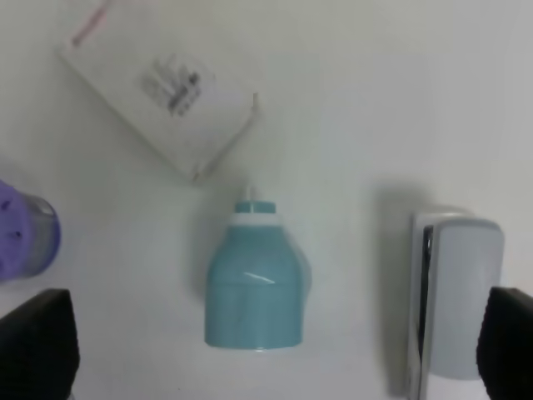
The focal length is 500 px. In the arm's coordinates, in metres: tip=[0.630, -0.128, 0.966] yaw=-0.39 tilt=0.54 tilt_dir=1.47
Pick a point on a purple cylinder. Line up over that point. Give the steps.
Purple cylinder: at (30, 229)
Where the gripper would land: (329, 288)
Gap right in the image ≈ -0.192 m
Gap up in the image ≈ 0.042 m
Image right, in the arm's axes = (cos(yaw), sin(yaw)) = (cos(-0.39), sin(-0.39)) = (0.925, -0.380)
Image up, in the arm's axes = (-sin(yaw), cos(yaw)) = (0.380, 0.925)
Move = gap right · image right + gap up · image up = -0.192 · (0.925, -0.380) + 0.042 · (0.380, 0.925) = (-0.162, 0.112) m
New position = tip + move = (0.630, -0.128) + (-0.162, 0.112) = (0.468, -0.016) m
Distance to move = √((-0.162)² + 0.112²) = 0.197 m
Already lined up (within 0.02 m)? 0.197 ≥ 0.02, so no
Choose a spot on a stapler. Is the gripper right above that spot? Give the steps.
Stapler: at (458, 246)
Where the gripper would land: (329, 288)
Gap right in the image ≈ 0.072 m
Gap up in the image ≈ 0.025 m
Image right, in the arm's axes = (cos(yaw), sin(yaw)) = (cos(-0.39), sin(-0.39)) = (0.925, -0.380)
Image up, in the arm's axes = (-sin(yaw), cos(yaw)) = (0.380, 0.925)
Move = gap right · image right + gap up · image up = 0.072 · (0.925, -0.380) + 0.025 · (0.380, 0.925) = (0.076, -0.004) m
New position = tip + move = (0.630, -0.128) + (0.076, -0.004) = (0.706, -0.132) m
Distance to move = √(0.076² + (-0.004)²) = 0.076 m
Lined up (within 0.02 m)? 0.076 ≥ 0.02, so no
